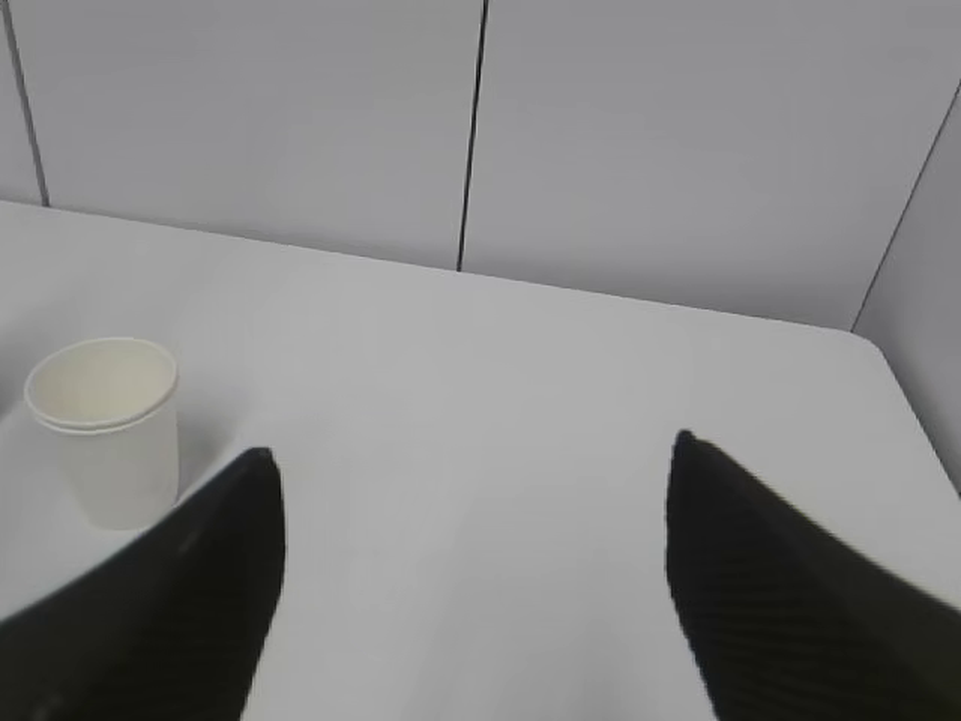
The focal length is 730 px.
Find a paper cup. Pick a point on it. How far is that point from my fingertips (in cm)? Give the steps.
Where the fingertips would meet: at (476, 488), depth ≈ 12.1 cm
Paper cup: at (101, 391), depth ≈ 41.8 cm
Ahead = object depth - fingertip depth = 41.8 - 12.1 = 29.7 cm
Right of the fingertips ≈ -21.4 cm
Down from the fingertips ≈ 0.7 cm
Total distance = sqrt(ahead^2 + right^2 + down^2) = sqrt(29.7^2 + (-21.4)^2 + 0.7^2) = 36.6 cm
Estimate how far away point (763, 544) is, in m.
0.09
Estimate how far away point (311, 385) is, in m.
0.54
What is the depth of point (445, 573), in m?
0.41
